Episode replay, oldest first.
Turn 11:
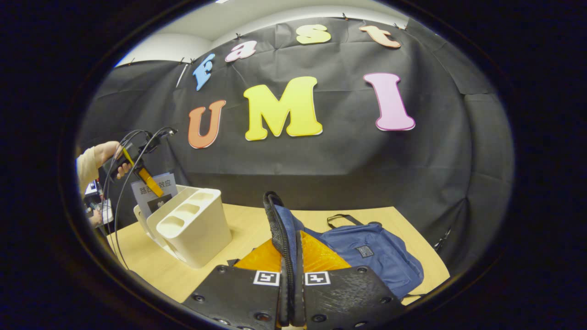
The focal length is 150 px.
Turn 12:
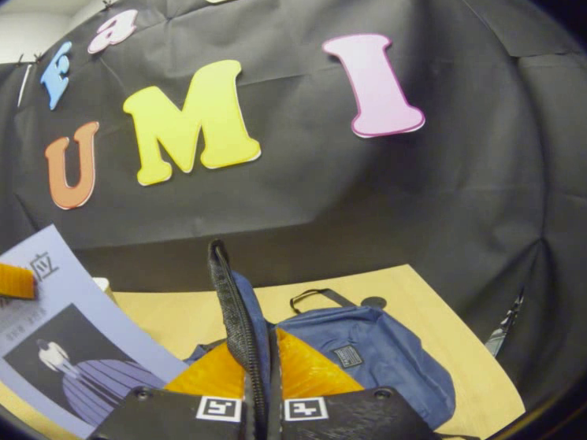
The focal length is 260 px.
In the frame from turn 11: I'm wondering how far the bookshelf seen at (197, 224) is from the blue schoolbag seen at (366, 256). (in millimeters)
417 mm
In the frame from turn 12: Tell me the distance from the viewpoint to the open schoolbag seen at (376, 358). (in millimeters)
Roughly 311 mm.
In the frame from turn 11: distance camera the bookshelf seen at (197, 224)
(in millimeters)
Its depth is about 298 mm.
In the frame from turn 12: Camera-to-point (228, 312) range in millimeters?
123 mm.
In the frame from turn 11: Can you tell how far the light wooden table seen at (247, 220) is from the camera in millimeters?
I'd estimate 613 mm.
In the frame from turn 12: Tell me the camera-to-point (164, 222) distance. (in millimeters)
The camera is 639 mm from point (164, 222).
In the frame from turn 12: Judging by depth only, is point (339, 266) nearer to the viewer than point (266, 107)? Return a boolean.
False
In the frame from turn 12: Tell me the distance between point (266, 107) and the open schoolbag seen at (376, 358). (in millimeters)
Close to 615 mm.
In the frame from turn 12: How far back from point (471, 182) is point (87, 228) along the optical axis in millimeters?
by 90 mm
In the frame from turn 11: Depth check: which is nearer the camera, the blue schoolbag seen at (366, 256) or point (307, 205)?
Going with the blue schoolbag seen at (366, 256).
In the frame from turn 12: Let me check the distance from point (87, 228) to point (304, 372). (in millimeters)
That's roughly 879 mm.
